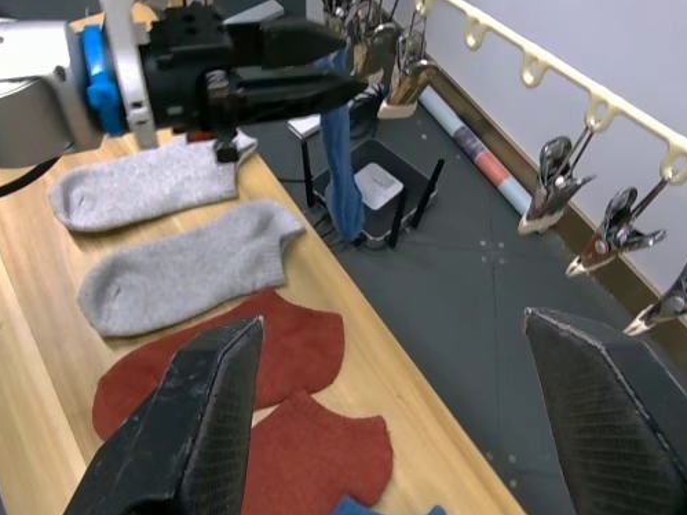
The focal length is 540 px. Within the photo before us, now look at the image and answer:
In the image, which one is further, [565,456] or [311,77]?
[311,77]

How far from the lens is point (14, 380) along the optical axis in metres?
0.396

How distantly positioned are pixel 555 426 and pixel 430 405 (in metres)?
0.325

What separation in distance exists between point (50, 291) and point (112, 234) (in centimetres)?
6.8

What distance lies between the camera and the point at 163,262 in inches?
17.55

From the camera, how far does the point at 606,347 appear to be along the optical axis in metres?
0.078

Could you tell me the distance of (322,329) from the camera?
16.99 inches

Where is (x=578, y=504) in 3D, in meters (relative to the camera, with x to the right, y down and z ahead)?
(0.037, 0.039, 0.082)

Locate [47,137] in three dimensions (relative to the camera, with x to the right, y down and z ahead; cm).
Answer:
(-14.0, -5.7, 25.6)

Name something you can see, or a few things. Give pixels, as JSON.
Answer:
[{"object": "blue sock", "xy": [337, 163]}]

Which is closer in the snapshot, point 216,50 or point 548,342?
point 548,342

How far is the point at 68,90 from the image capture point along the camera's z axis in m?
0.244

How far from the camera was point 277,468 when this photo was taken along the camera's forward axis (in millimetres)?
374

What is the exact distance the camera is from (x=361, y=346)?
0.431m

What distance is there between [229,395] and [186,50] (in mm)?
214

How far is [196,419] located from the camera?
2.70 inches

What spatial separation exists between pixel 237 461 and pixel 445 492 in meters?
0.331

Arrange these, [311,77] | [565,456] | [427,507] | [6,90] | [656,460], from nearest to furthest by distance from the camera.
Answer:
1. [656,460]
2. [565,456]
3. [6,90]
4. [311,77]
5. [427,507]
